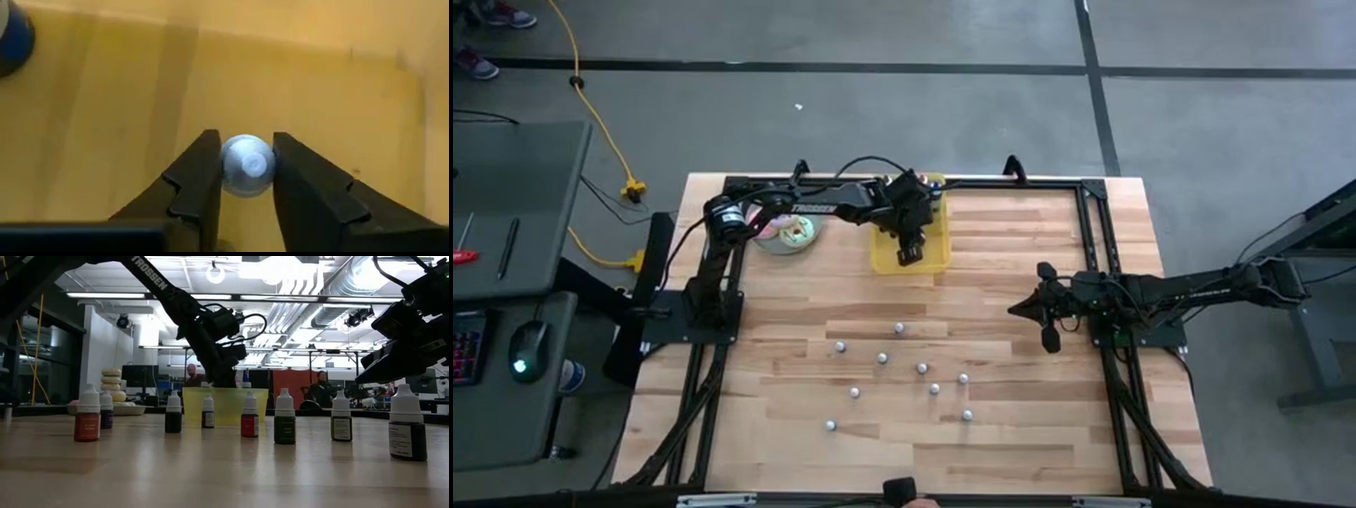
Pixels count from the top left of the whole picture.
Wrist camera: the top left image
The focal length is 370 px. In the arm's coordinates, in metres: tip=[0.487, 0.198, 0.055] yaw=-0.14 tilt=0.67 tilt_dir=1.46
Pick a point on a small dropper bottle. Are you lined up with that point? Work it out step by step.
Small dropper bottle: pixel (249, 162)
Going straight down, the gripper lands at: (254, 151)
Error right in the picture ≈ -0.002 m
Error up in the picture ≈ -0.005 m
Picture right, in the arm's axes = (cos(yaw), sin(yaw)) = (cos(-0.14), sin(-0.14)) = (0.990, -0.140)
Picture up, in the arm's axes = (-sin(yaw), cos(yaw)) = (0.140, 0.990)
Move = error right · picture right + error up · picture up = -0.002 · (0.990, -0.140) + (-0.005) · (0.140, 0.990) = (-0.003, -0.005) m
New position = tip + move = (0.487, 0.198) + (-0.003, -0.005) = (0.484, 0.193) m
Length of the move = √((-0.003)² + (-0.005)²) = 0.006 m
Lined up (within 0.02 m)? 0.006 < 0.02, so yes
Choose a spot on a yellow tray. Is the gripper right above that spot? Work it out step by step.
Yellow tray: pixel (444, 95)
Going straight down, the gripper lands at: (254, 151)
Error right in the picture ≈ 0.083 m
Error up in the picture ≈ 0.028 m
Picture right, in the arm's axes = (cos(yaw), sin(yaw)) = (cos(-0.14), sin(-0.14)) = (0.990, -0.140)
Picture up, in the arm's axes = (-sin(yaw), cos(yaw)) = (0.140, 0.990)
Move = error right · picture right + error up · picture up = 0.083 · (0.990, -0.140) + 0.028 · (0.140, 0.990) = (0.086, 0.016) m
New position = tip + move = (0.487, 0.198) + (0.086, 0.016) = (0.573, 0.214) m
Length of the move = √(0.086² + 0.016²) = 0.087 m
Lined up (within 0.02 m)? 0.087 ≥ 0.02, so no
